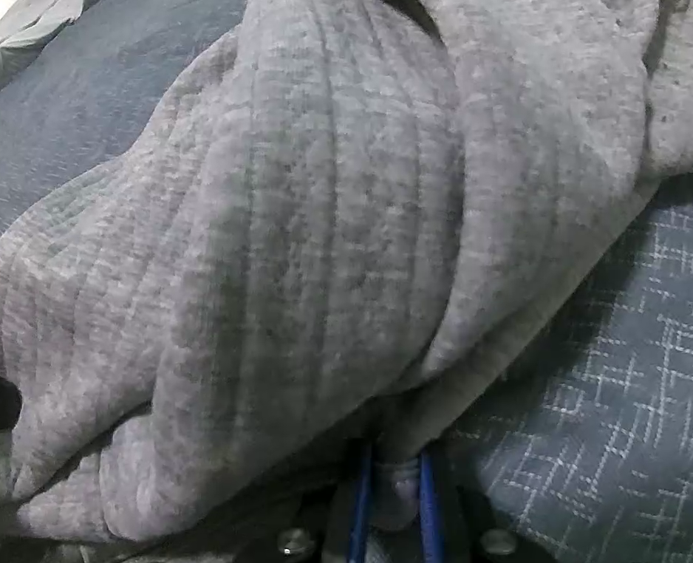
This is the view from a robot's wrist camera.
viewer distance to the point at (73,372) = 4.9 inches
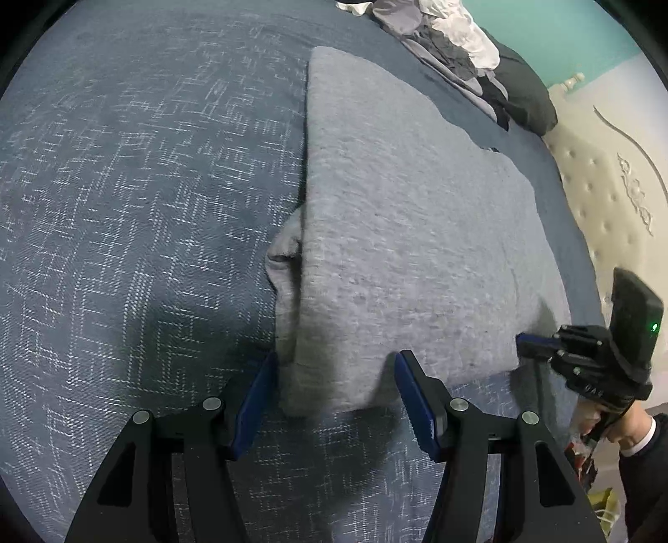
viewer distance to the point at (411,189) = 6.1 inches
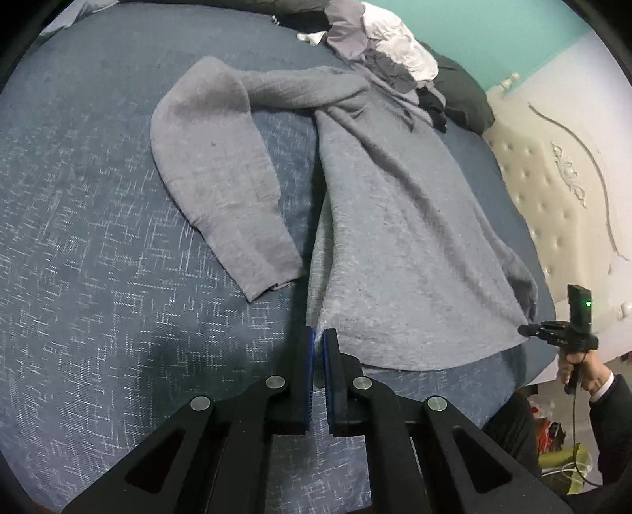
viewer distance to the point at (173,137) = 6.3 inches
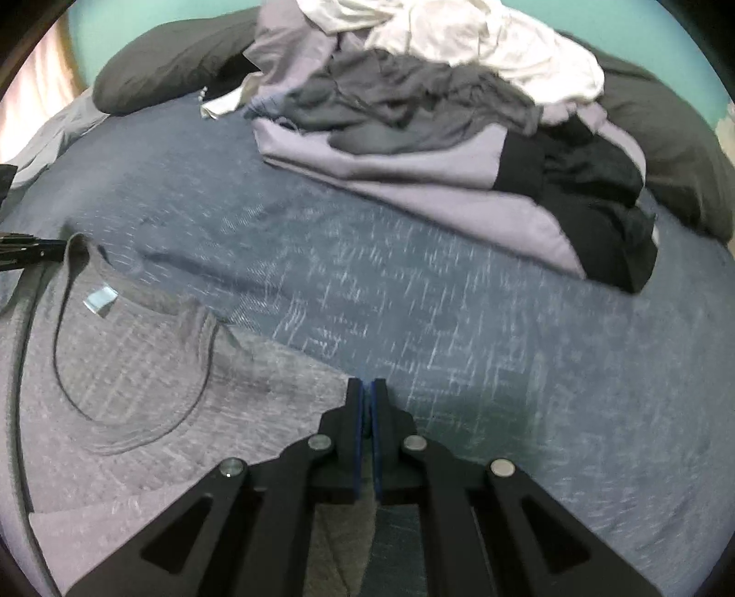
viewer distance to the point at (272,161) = 8.1 inches
